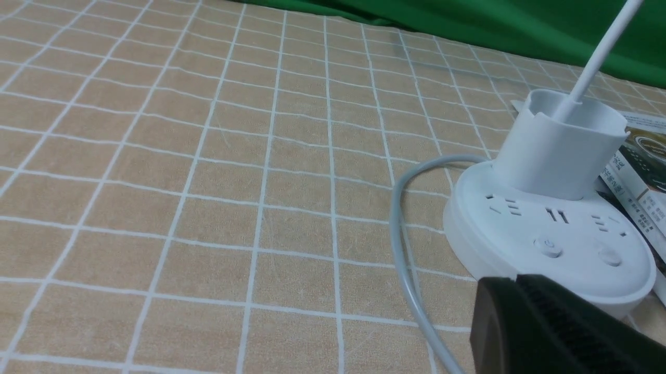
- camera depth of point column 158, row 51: 46.2 centimetres
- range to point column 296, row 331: 25.0 centimetres
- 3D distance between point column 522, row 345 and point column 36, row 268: 25.4 centimetres
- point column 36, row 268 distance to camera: 25.2 centimetres
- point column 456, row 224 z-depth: 31.2 centimetres
